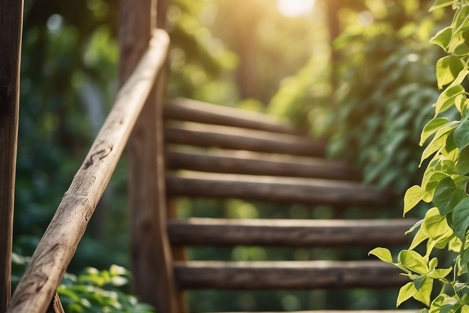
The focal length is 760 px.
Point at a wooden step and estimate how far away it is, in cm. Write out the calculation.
Pixel: (288, 231)
Endpoints: (167, 229), (405, 231)
Apparent size = √((405 - 167)² + (231 - 229)²) = 238 px
Real size ≈ 108.2 cm
Distance = focal length × real size / apparent size = 760 × 108.2 / 238 = 345.5 cm
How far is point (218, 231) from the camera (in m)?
3.411
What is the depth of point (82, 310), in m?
2.456
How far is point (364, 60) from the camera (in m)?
4.251
